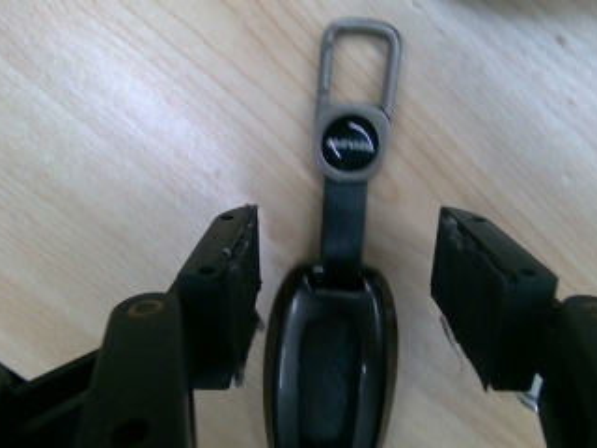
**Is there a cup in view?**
No, there isn't.

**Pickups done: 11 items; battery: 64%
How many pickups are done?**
11 items

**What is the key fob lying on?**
Table

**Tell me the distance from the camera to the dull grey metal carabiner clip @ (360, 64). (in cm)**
11.4 centimetres

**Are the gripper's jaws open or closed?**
The gripper's jaws are open.

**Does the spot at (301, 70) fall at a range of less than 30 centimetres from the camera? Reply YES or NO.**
YES

